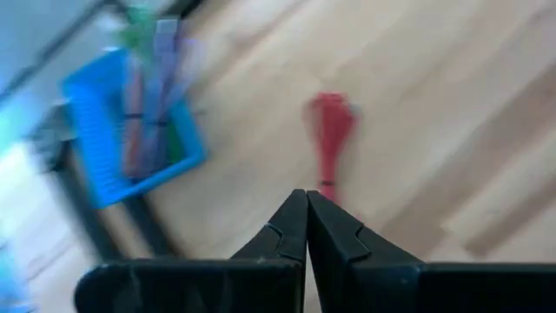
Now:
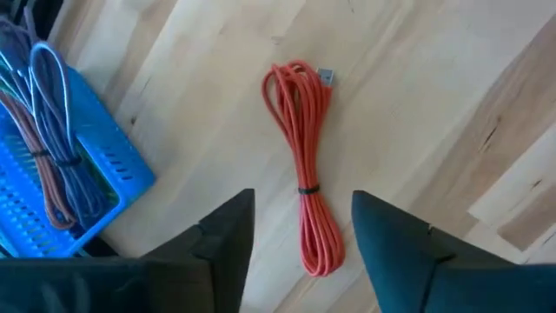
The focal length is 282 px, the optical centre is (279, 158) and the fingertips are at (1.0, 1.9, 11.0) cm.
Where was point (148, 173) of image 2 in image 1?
[206, 149]
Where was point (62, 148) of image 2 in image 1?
[158, 113]
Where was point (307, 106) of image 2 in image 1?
[337, 125]
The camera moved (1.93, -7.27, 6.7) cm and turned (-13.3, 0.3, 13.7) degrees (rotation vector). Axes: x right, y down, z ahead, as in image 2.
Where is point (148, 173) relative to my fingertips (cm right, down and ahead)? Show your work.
Match in image 1: (206, 149)
Lens distortion: small
Corrected for the turn = (206, 149) rotated by (13.3, -0.3, -13.7) degrees = (194, 101)
Parallax in y = 101 − 173 = -72 px
Pixels from centre = 101 − 158 = -57 px
Depth = (focal length × move down − pixels from centre × move ahead) / parallax = (282 × (-7.27) − (-57) × 6.7) / (-72) = (-2050.14 − (-381.9)) / (-72) = -1668.24 / (-72) = 23.2 cm
Right of the camera = (x − centre x) × depth / focal length = (148 − 279) × 23.2 / 282 = -10.8 cm
Down from the camera = (y − centre y) × depth / focal length = (173 − 158) × 23.2 / 282 = 1.2 cm
From the fingertips = (right, down, depth) − fingertips = (-10.8, 1.2, 23.2) − (1.0, 1.9, 11.0) = (-11.8, -0.7, 12.2) cm
Between the fingers? no
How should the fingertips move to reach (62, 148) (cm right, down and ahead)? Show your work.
Match in image 1: (158, 113)
Lens distortion: small
Corrected for the turn = (158, 113) rotated by (13.3, -0.3, -13.7) degrees = (134, 75)
Parallax in y = 75 − 148 = -73 px
Pixels from centre = 75 − 158 = -83 px
Depth = (focal length × move down − pixels from centre × move ahead) / parallax = (282 × (-7.27) − (-83) × 6.7) / (-73) = (-2050.14 − (-556.1)) / (-73) = -1494.04 / (-73) = 20.5 cm
Right of the camera ≈ -16.1 cm
Down from the camera ≈ -0.8 cm
From the fingertips = (right, down, depth) − fingertips = (-16.1, -0.8, 20.5) − (1.0, 1.9, 11.0) = (-17.1, -2.7, 9.5) cm
Between the fingers? no
